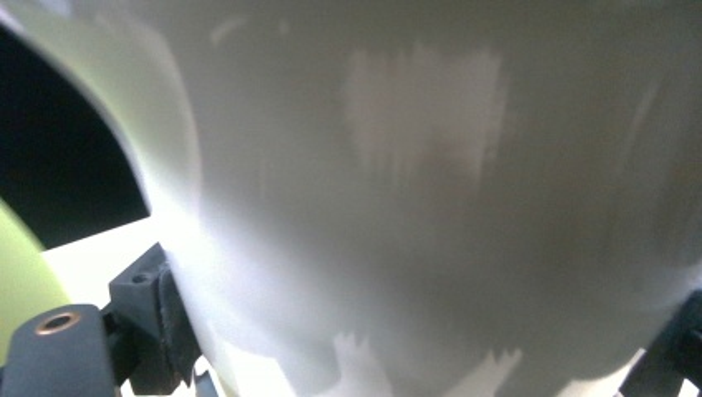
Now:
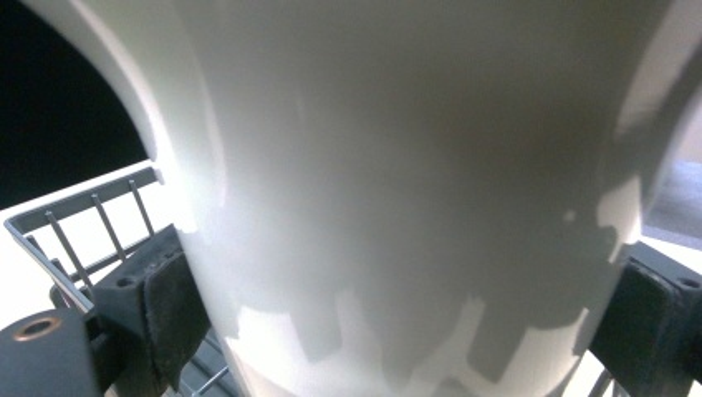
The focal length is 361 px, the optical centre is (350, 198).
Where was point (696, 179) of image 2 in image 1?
out of view
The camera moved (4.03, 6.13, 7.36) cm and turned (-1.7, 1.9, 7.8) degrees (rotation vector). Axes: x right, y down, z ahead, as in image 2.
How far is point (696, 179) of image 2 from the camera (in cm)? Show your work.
In image 1: out of view, so can't triangulate
Depth ≈ 176.1 cm
